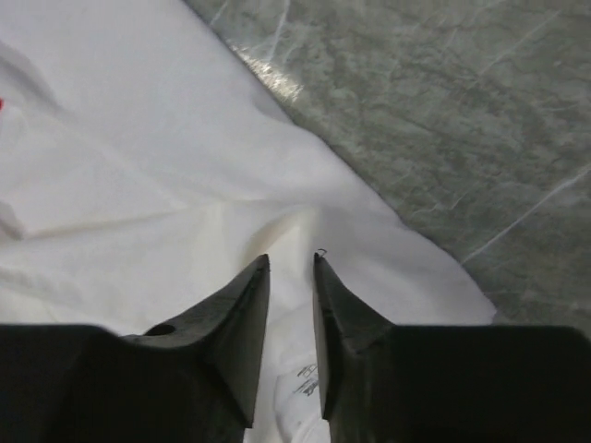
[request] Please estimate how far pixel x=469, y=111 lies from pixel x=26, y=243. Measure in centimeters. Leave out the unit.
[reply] 28.9
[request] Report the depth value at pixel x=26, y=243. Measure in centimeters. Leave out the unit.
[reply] 24.2
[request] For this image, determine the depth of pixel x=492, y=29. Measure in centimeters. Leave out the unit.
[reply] 18.2
